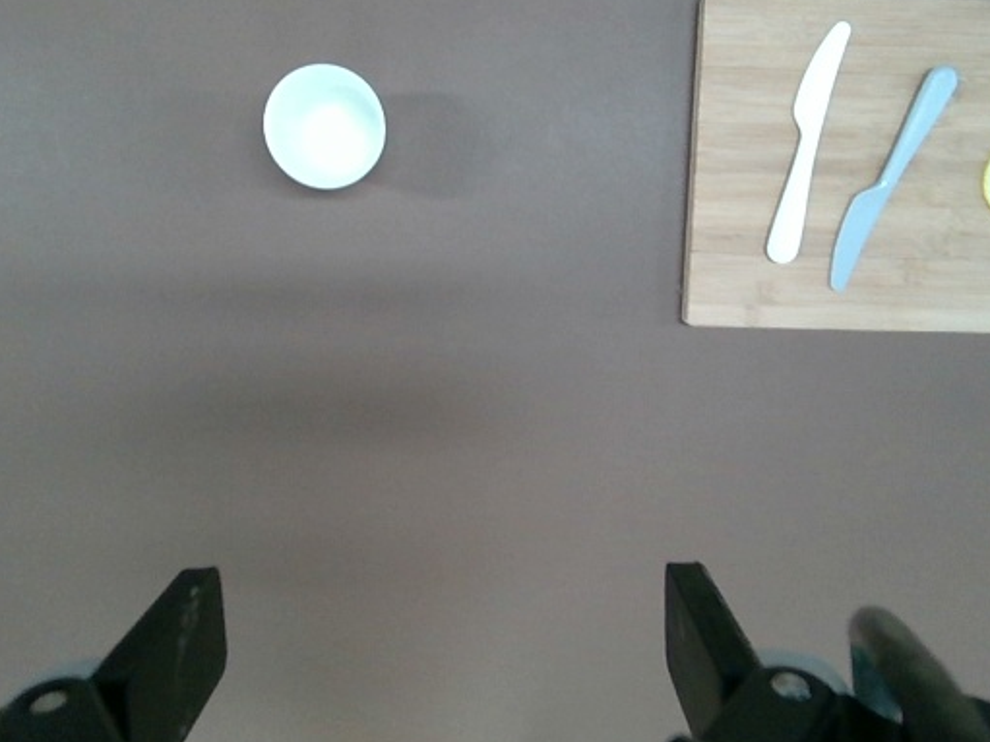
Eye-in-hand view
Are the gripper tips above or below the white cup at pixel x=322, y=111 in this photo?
below
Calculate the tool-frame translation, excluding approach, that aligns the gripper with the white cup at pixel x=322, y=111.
10.5 cm left / 15.2 cm up
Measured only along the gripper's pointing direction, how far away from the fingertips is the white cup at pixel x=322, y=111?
around 38.3 cm
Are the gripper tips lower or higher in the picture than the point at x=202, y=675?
higher
